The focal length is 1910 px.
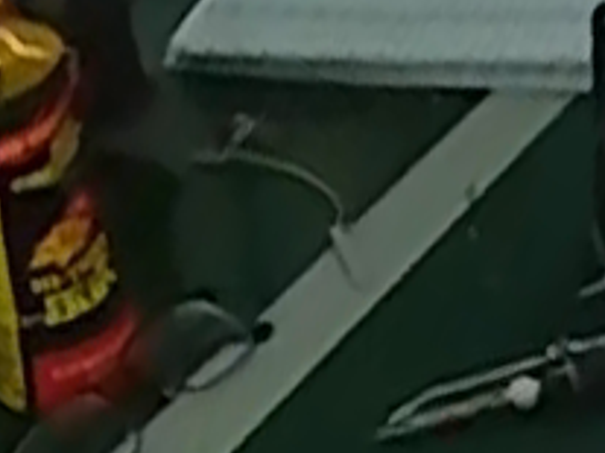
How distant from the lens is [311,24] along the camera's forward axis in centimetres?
104.4

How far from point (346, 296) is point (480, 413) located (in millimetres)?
114

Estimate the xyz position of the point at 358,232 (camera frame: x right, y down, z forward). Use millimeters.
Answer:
(25, 3, 873)

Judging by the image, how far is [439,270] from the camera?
0.827 meters

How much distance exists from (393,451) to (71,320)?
145 mm

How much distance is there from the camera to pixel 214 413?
0.790 m

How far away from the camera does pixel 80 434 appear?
79.5 centimetres

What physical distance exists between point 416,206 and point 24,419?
21.2 centimetres

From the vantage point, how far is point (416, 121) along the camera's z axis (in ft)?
3.296

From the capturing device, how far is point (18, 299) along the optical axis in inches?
30.45

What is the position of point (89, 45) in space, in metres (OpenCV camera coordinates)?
(-0.104, -0.088, 0.939)

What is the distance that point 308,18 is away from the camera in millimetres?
1045

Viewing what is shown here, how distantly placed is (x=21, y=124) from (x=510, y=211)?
0.219 metres

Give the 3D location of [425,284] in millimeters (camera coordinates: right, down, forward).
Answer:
(53, 25, 828)

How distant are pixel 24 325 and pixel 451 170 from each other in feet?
0.792

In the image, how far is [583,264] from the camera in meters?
0.812

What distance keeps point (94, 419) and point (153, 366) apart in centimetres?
3.3

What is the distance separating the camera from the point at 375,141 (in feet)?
3.372
